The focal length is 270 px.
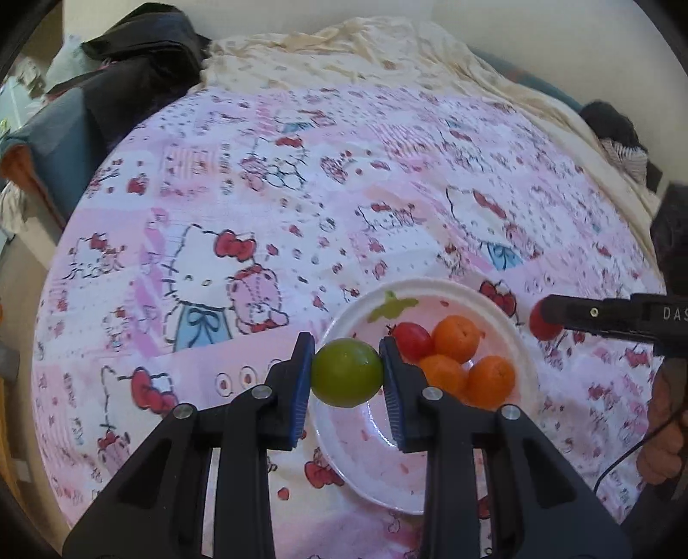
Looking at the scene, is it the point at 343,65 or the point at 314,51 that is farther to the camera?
the point at 314,51

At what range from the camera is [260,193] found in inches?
11.19

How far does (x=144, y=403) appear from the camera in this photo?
0.138m

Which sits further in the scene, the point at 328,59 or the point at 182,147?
the point at 328,59

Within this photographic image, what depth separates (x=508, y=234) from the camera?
29.2 cm

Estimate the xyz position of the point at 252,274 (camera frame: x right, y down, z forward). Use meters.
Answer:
(-0.080, -0.001, 0.217)

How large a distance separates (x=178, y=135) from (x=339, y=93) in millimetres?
403

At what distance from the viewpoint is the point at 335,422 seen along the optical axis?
0.166 m

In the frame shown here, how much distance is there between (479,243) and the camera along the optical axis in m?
0.281

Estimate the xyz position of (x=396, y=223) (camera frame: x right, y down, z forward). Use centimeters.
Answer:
(5.6, -5.8, 28.6)

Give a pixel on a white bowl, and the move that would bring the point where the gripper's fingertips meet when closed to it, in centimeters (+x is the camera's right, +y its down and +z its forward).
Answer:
(507, 327), offset (15.3, 1.4, 8.3)

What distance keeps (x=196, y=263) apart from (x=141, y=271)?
5.7cm

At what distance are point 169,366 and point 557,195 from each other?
2.090ft

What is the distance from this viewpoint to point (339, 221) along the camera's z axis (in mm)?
277

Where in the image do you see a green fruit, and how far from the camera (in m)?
(347, 371), 0.100 m

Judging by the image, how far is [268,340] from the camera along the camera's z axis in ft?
0.624

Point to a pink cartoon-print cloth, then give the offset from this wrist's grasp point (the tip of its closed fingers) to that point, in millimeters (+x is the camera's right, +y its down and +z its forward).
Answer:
[257, 171], offset (-112, -167, 175)

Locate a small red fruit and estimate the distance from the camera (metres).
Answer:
(413,342), 0.202 metres

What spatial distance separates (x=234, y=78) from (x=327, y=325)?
823mm

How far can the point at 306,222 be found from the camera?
0.881 ft
